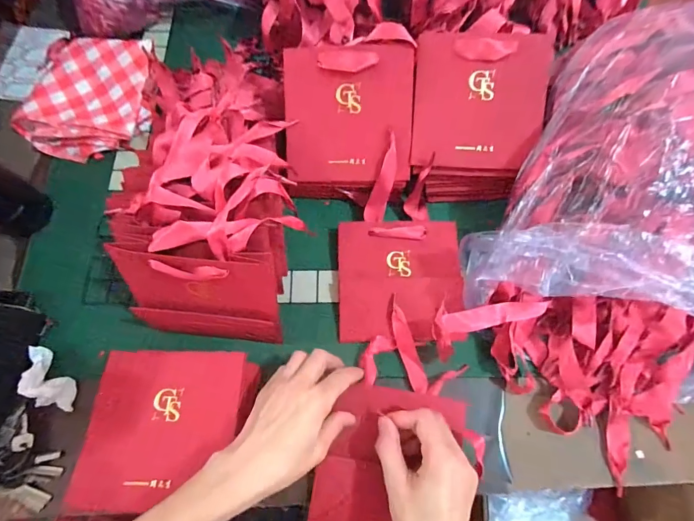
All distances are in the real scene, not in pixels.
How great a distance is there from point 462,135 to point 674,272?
23.5cm

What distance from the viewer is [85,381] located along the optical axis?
40.0 centimetres

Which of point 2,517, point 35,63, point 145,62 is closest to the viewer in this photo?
point 2,517

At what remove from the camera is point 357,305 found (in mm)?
414

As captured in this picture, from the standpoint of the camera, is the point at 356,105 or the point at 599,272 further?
the point at 356,105

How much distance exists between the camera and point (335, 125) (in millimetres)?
428

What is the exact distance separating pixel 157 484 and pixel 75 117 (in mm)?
459

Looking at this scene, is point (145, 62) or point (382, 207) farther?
point (145, 62)

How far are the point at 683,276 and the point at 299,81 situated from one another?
1.306ft

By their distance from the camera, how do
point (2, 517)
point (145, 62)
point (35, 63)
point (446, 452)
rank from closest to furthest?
1. point (446, 452)
2. point (2, 517)
3. point (145, 62)
4. point (35, 63)

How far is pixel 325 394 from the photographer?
1.028 ft

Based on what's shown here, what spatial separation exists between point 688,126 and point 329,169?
0.322m

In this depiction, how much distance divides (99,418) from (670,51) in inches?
24.43

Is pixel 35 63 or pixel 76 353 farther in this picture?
pixel 35 63

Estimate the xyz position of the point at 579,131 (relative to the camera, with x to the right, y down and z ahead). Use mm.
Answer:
(219, -120, 361)

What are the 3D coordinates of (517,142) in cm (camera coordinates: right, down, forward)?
(18.9, -13.0, 42.4)

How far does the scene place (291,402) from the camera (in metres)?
0.307

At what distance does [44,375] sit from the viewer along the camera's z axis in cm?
37.7

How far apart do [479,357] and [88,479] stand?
393 mm

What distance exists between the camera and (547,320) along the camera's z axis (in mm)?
399

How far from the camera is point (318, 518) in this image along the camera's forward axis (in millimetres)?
343

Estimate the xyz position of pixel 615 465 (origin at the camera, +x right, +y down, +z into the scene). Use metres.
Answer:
(0.261, 0.200, 0.358)

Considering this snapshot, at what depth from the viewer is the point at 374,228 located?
1.444 feet
